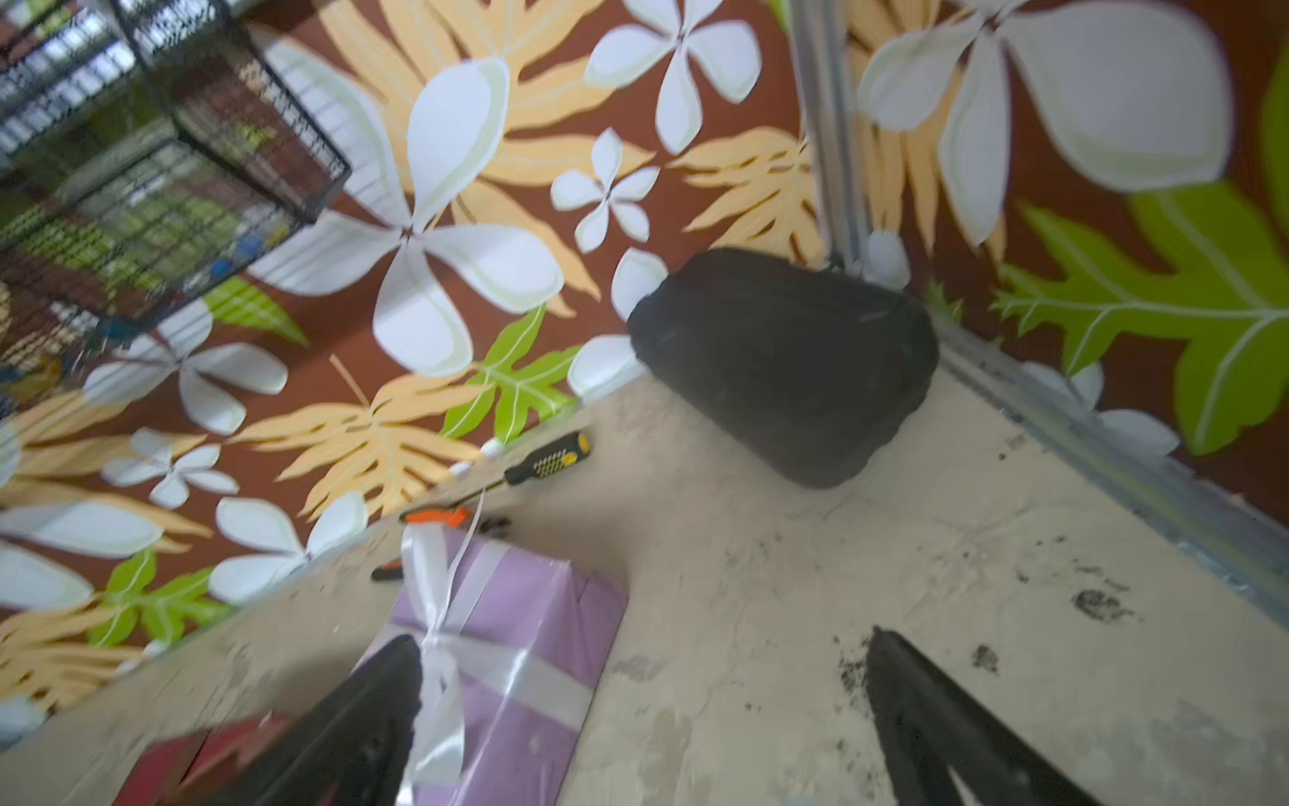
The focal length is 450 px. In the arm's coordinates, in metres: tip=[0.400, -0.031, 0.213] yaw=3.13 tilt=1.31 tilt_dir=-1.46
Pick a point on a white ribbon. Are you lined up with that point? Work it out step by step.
White ribbon: pixel (534, 684)
Where the gripper would land if it went straight down: below the picture
Error right in the picture ≈ -0.127 m
Error up in the picture ≈ 0.048 m
Picture right, in the arm's axes = (cos(yaw), sin(yaw)) = (cos(3.13), sin(3.13)) = (-1.000, 0.012)
Picture up, in the arm's axes = (-sin(yaw), cos(yaw)) = (-0.012, -1.000)
Move = error right × picture right + error up × picture up = -0.127 × (-1.000, 0.012) + 0.048 × (-0.012, -1.000) = (0.126, -0.050) m
New position = tip + move = (0.400, -0.031) + (0.126, -0.050) = (0.526, -0.081) m
Length of the move = √(0.126² + (-0.050)²) = 0.136 m
Lined up (within 0.02 m)? 0.136 ≥ 0.02, so no
